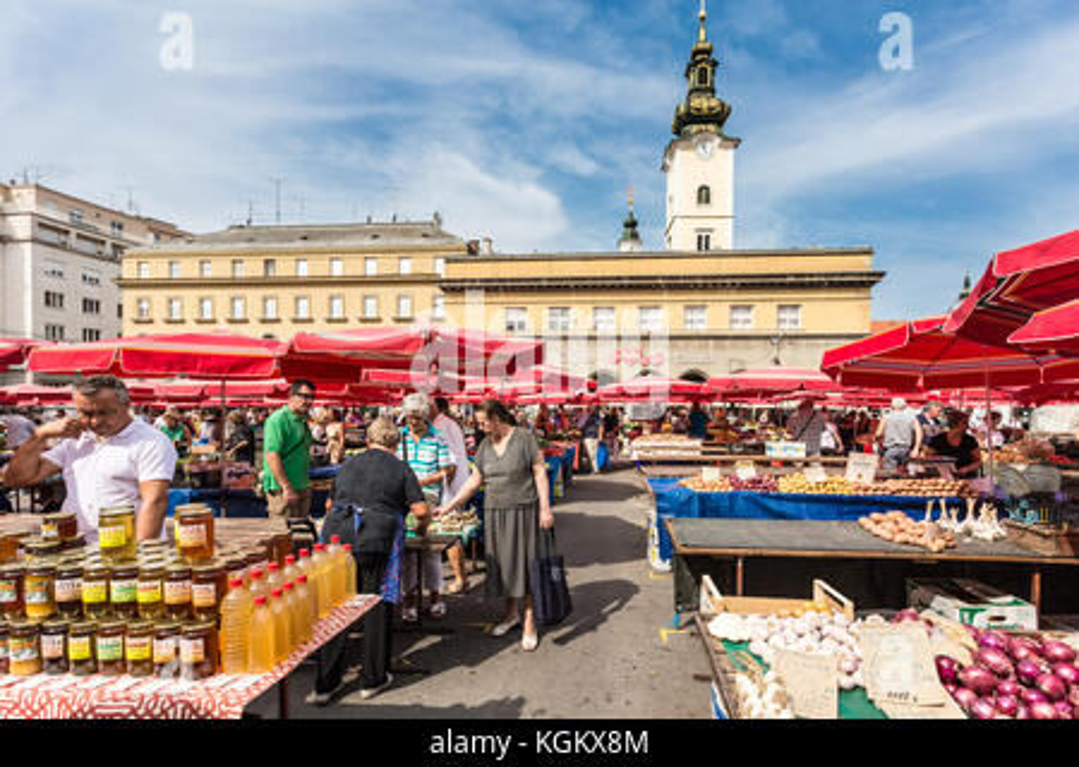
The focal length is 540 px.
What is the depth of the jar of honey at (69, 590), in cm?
233.2
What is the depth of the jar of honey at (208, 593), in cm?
231.4
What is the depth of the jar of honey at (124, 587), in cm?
232.0
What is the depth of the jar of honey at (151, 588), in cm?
231.1
